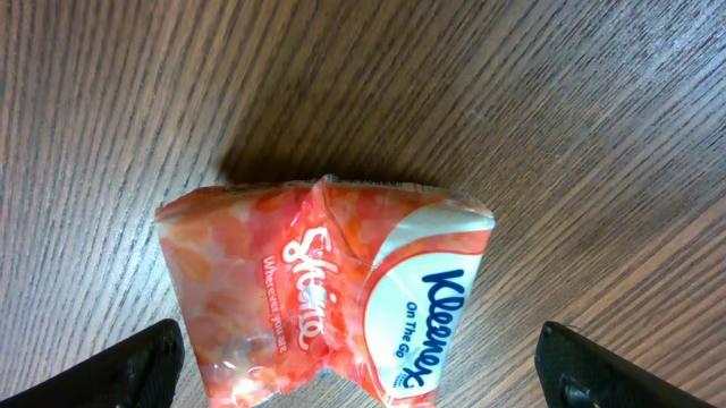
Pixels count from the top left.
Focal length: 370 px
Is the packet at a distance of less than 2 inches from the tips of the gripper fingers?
Yep.

